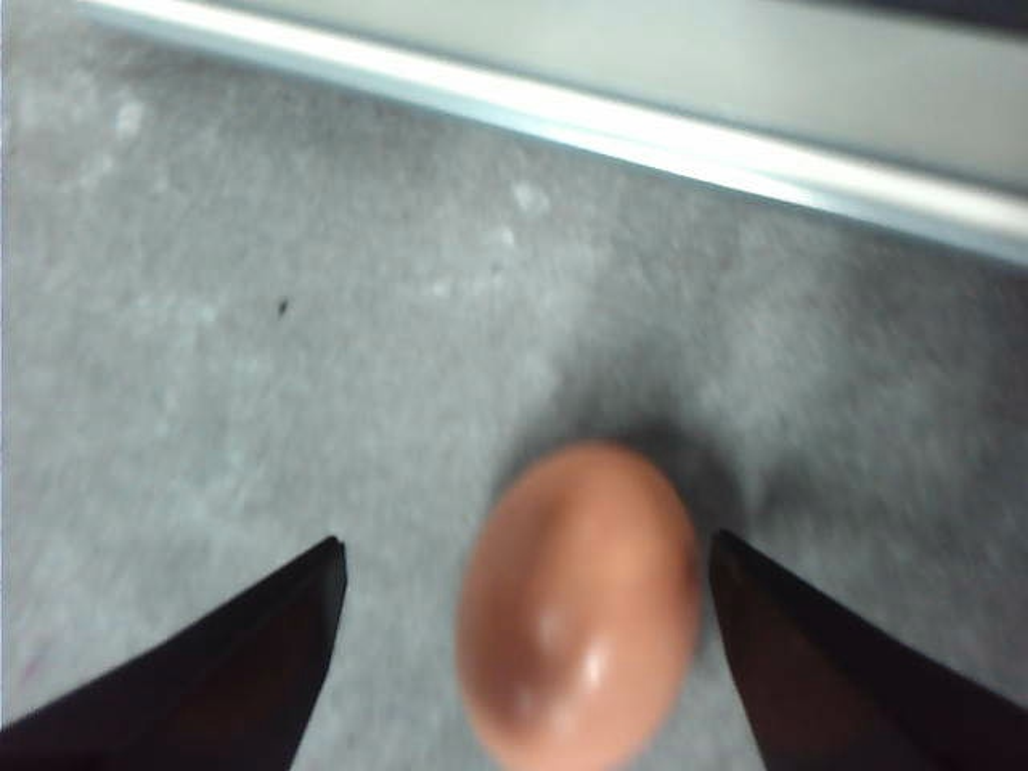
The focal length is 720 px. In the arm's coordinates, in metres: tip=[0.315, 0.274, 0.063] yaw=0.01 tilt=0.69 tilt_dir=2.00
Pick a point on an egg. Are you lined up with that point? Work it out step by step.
Egg: at (579, 603)
Going straight down, the gripper lands at: (535, 557)
Gap right in the image ≈ 0.008 m
Gap up in the image ≈ -0.007 m
Image right, in the arm's axes = (cos(yaw), sin(yaw)) = (cos(0.01), sin(0.01)) = (1.000, 0.010)
Image up, in the arm's axes = (-sin(yaw), cos(yaw)) = (-0.010, 1.000)
Move = gap right × image right + gap up × image up = 0.008 × (1.000, 0.010) + (-0.007) × (-0.010, 1.000) = (0.008, -0.007) m
Target = tip + move = (0.315, 0.274) + (0.008, -0.007) = (0.323, 0.267) m
Length of the move = √(0.008² + (-0.007)²) = 0.011 m
Lined up (within 0.02 m)? 0.011 < 0.02, so yes
